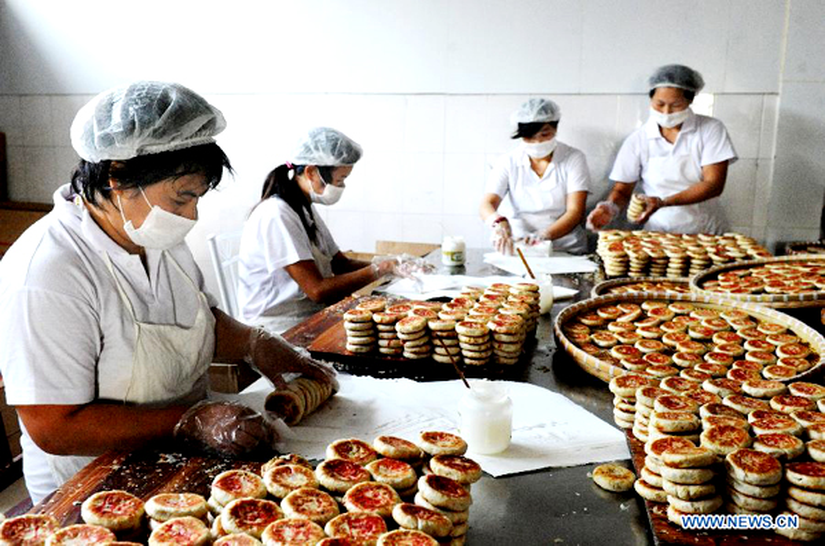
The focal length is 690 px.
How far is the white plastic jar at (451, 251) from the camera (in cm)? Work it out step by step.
Edge pixels: (453, 236), (453, 266)
True size ≈ 18.2 cm
Size in pixels = 266 - 236 = 30 px
Depth = focal length * true size / size in pixels = 690 * 18.2 / 30 = 418.6 cm
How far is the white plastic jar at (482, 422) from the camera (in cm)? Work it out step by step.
Edge pixels: (484, 379), (484, 455)
True size ≈ 19.9 cm
Size in pixels = 455 - 379 = 76 px
Depth = focal length * true size / size in pixels = 690 * 19.9 / 76 = 180.7 cm
